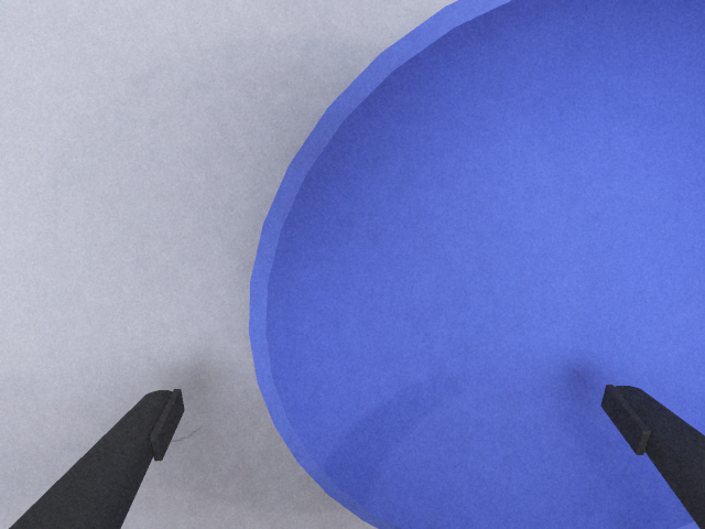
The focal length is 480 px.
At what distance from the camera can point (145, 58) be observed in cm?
9.5

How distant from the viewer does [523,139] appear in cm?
9.7

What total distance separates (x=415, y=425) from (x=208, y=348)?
0.054 meters

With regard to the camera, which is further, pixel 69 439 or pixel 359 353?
pixel 69 439

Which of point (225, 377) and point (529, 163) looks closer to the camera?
point (529, 163)

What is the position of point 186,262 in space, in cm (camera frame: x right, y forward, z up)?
(-3.8, 11.1, 0.0)

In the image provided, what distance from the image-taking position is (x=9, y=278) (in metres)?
0.112

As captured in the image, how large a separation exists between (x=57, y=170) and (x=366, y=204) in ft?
0.218

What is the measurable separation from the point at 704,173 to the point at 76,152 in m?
0.129

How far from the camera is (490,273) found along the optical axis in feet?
0.358

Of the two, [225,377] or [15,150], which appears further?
[225,377]

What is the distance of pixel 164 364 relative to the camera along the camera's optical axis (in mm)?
122

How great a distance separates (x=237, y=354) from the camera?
12.1 centimetres

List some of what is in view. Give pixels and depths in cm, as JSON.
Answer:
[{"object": "bowl", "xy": [494, 268], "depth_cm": 10.8}]

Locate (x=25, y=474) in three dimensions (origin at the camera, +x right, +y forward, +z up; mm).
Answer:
(-92, 136, -59)

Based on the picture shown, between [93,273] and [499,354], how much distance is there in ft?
0.321

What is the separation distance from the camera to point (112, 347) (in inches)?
4.72

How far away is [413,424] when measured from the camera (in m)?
0.117
